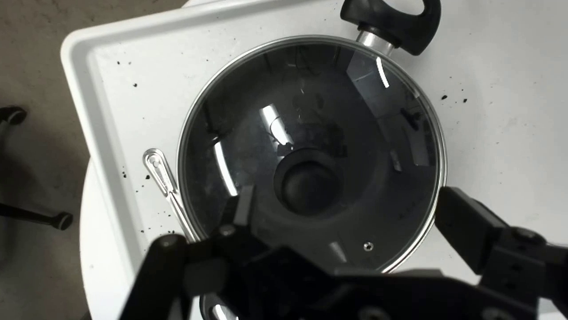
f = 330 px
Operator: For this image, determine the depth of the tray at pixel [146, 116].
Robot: 41.3 centimeters.
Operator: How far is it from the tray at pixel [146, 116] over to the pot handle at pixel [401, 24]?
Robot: 31.2 centimeters.
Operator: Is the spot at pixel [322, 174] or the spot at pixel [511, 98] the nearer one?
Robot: The spot at pixel [322, 174].
